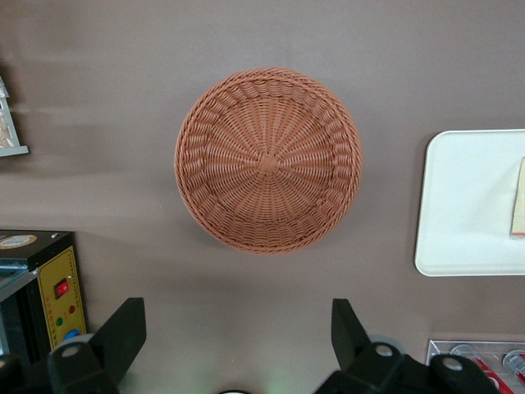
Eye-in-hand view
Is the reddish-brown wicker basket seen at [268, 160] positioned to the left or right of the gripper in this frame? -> Confirmed: right.
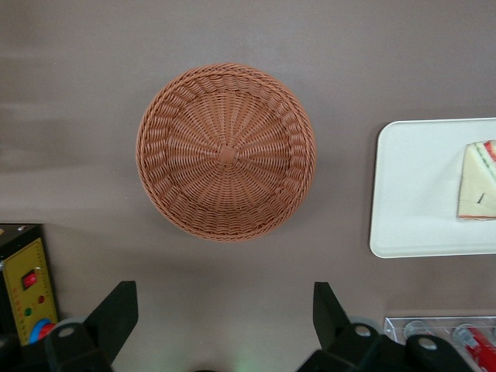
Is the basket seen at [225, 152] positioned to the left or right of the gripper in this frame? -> Confirmed: left.
